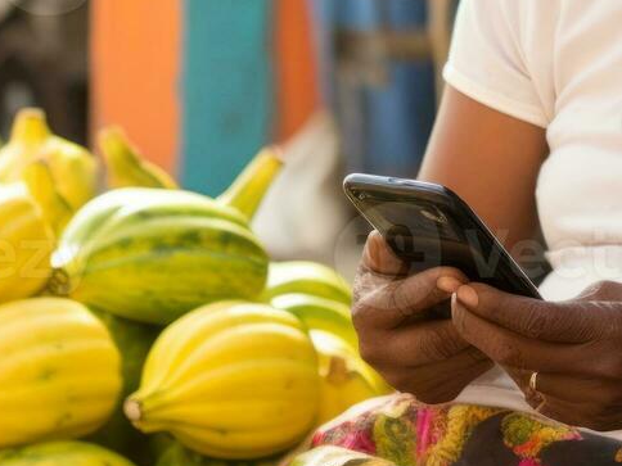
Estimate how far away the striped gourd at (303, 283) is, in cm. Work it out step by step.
Endpoints: (266, 283), (351, 290)
Real size: about 12.5 cm
Size in pixels = sqrt((351 - 266)^2 + (290 - 283)^2) = 85 px
Focal length: about 1930 px
Distance = focal length * real size / size in pixels = 1930 * 12.5 / 85 = 283.8 cm
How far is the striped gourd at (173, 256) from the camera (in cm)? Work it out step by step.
Endpoints: (54, 254), (269, 265)
Real size: about 28.4 cm
Size in pixels = sqrt((269 - 54)^2 + (265 - 254)^2) = 215 px
Distance = focal length * real size / size in pixels = 1930 * 28.4 / 215 = 254.9 cm
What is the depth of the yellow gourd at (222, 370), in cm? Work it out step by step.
Endpoints: (124, 402), (322, 402)
Real size: about 24.4 cm
Size in pixels = 322 - 124 = 198 px
Distance = focal length * real size / size in pixels = 1930 * 24.4 / 198 = 237.8 cm
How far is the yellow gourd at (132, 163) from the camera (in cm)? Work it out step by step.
Endpoints: (104, 127), (171, 189)
Real size: about 13.6 cm
Size in pixels = sqrt((171 - 104)^2 + (189 - 127)^2) = 91 px
Distance = focal length * real size / size in pixels = 1930 * 13.6 / 91 = 288.4 cm
